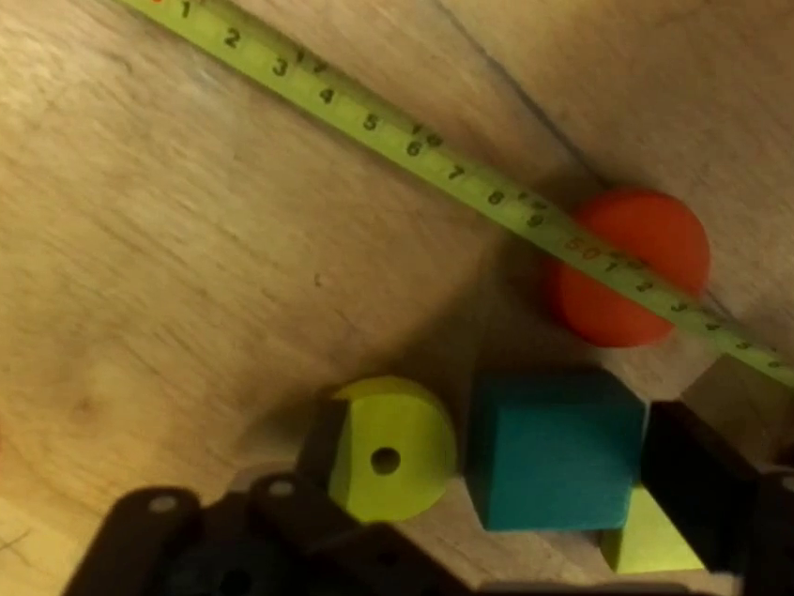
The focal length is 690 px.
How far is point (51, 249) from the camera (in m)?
0.149
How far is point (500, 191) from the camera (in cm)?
13.9
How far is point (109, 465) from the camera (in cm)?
16.8
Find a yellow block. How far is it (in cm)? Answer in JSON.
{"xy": [651, 541], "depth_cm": 17.7}
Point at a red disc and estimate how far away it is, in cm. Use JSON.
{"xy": [660, 231], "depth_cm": 15.1}
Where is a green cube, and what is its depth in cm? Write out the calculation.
Location: (559, 461)
Opposite edges: (554, 371), (556, 531)
Size in pixels = sqrt((556 - 554)^2 + (531 - 371)^2) = 160 px
Actual size ≈ 3.7 cm
Depth = focal length * actual size / size in pixels = 690 * 3.7 / 160 = 16.0 cm
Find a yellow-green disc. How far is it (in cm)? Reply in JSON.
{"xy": [397, 455], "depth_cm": 16.2}
